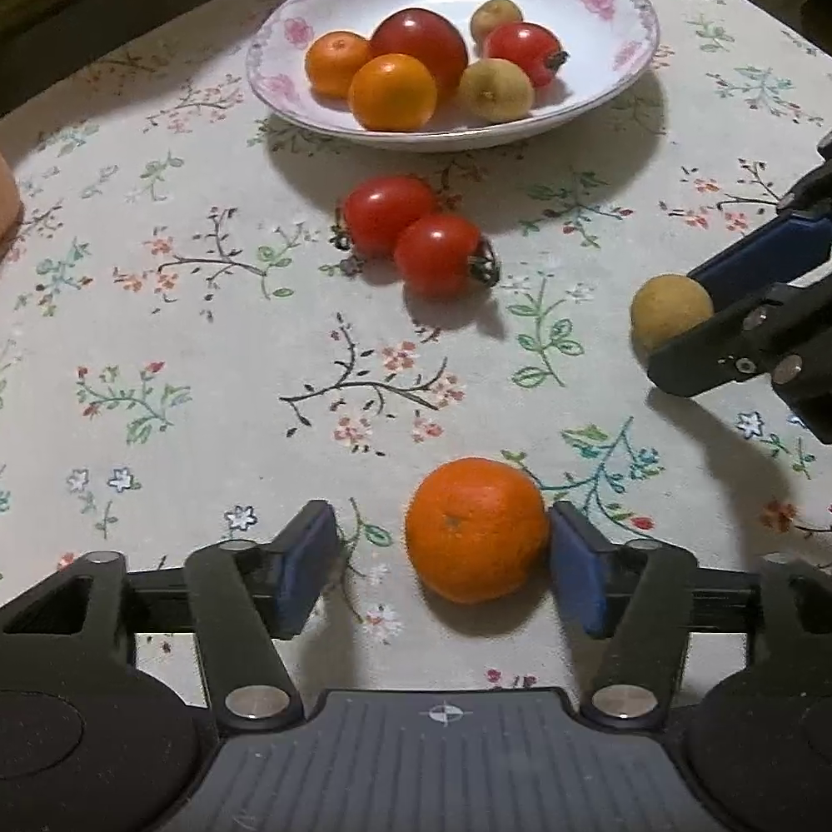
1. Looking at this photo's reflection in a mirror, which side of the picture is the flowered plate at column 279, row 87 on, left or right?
right
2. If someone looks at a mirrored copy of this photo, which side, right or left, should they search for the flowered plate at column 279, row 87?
right
